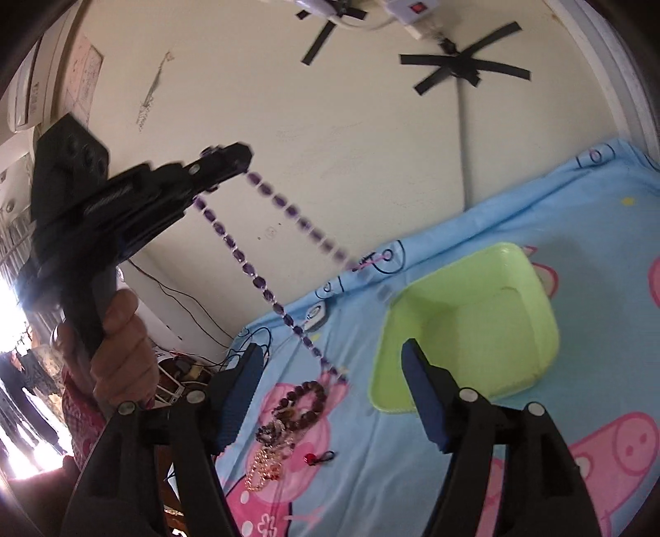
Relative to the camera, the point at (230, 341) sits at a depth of 0.934 meters.
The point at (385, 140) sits 0.352 meters from the camera.
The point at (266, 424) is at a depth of 0.377 meters.
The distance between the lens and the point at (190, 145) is 0.452 meters.
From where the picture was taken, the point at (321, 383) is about 0.371 meters away.
